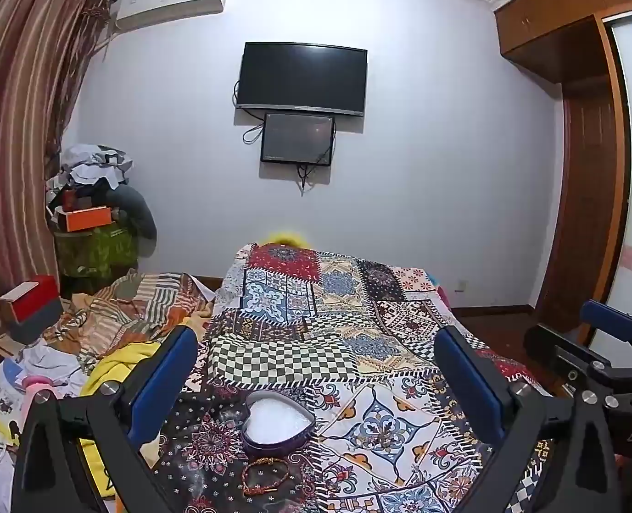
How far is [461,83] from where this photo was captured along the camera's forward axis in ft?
4.716

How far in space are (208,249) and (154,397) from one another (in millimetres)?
1749

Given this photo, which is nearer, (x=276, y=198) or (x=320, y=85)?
(x=320, y=85)

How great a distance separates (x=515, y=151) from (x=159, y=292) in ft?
7.723

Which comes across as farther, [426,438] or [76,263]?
[76,263]

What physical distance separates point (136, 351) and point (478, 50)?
2431 millimetres

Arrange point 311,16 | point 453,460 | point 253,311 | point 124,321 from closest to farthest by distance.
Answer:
point 453,460
point 253,311
point 124,321
point 311,16

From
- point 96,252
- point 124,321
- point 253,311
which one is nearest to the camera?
point 253,311

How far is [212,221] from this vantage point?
1.648m

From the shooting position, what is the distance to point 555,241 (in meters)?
1.650

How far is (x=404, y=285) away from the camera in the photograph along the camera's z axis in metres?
0.954

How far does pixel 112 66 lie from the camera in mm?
1268

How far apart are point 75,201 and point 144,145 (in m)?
0.591

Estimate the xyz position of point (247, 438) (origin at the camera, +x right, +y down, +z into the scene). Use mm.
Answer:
(-83, 222, 283)

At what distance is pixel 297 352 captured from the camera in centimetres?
49.2

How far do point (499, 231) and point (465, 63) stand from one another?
1.238 meters

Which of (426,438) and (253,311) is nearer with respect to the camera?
(426,438)

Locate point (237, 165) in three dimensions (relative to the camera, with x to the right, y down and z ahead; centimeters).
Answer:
(-46.0, -53.5, 155.6)

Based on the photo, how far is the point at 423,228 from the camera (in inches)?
67.82

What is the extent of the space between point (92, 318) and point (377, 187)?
1578 millimetres

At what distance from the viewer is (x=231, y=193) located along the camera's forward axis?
1.604 metres

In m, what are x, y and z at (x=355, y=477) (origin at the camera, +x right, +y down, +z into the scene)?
(0.048, 0.271, 0.265)

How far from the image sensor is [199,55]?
132.6 cm
